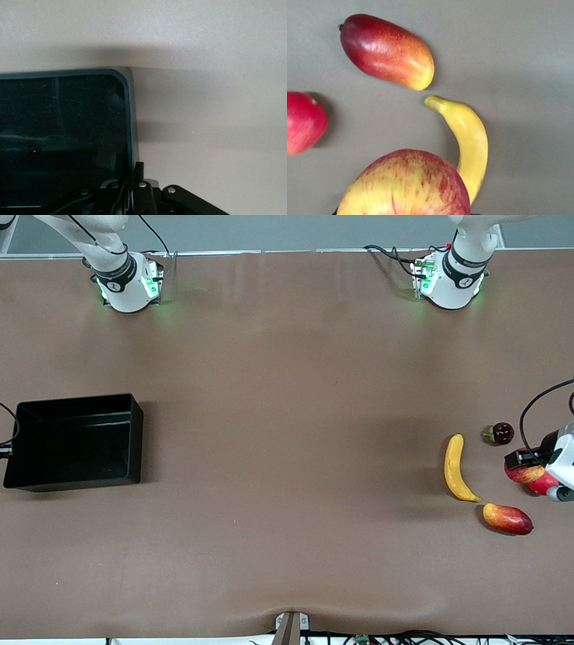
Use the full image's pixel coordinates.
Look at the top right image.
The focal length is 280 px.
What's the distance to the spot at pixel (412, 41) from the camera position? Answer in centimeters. about 33cm
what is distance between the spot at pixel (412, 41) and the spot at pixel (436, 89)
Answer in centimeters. about 8cm
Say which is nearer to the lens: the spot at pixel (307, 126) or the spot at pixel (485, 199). the spot at pixel (307, 126)
